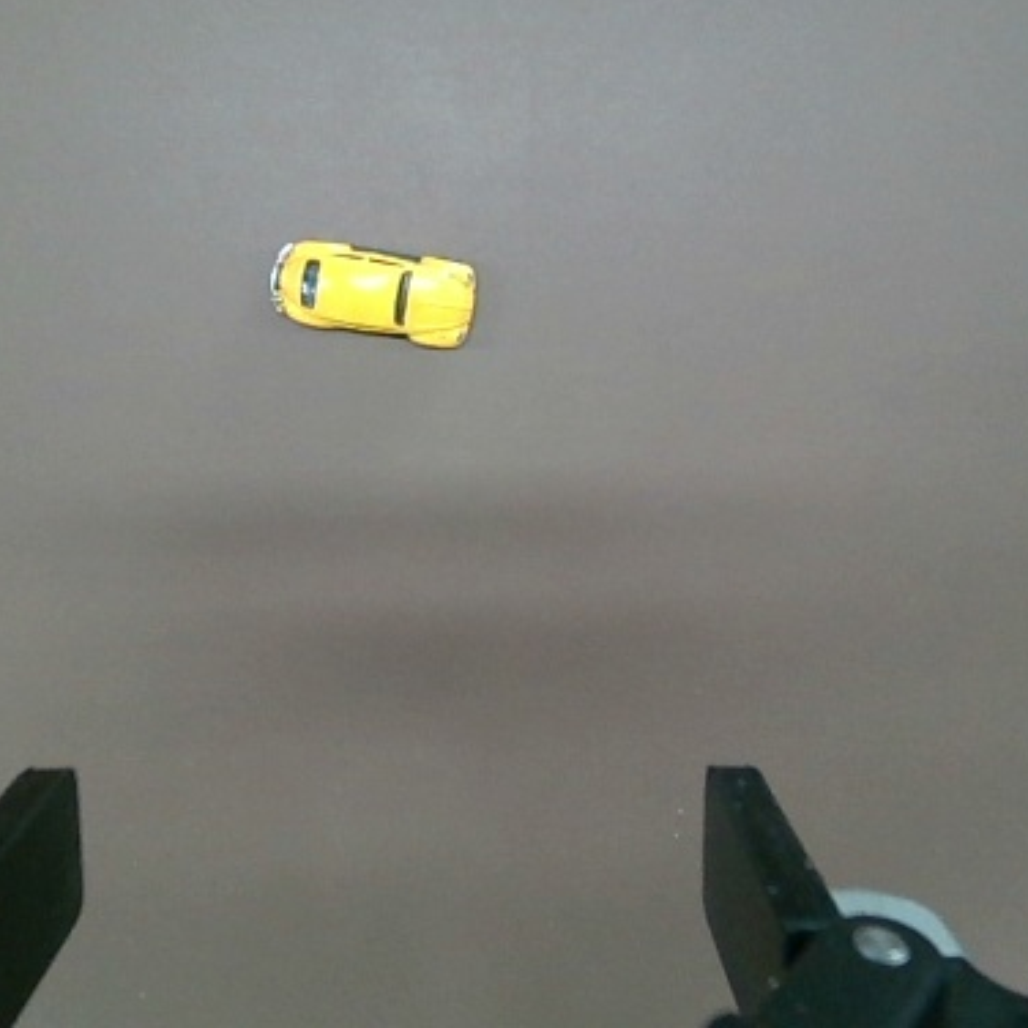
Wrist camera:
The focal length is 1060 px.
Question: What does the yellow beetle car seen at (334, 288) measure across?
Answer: Roughly 4.4 centimeters.

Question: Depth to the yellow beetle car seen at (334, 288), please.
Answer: 56.2 centimeters or so.

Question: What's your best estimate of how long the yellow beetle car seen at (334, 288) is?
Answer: Maybe 11.1 centimeters.

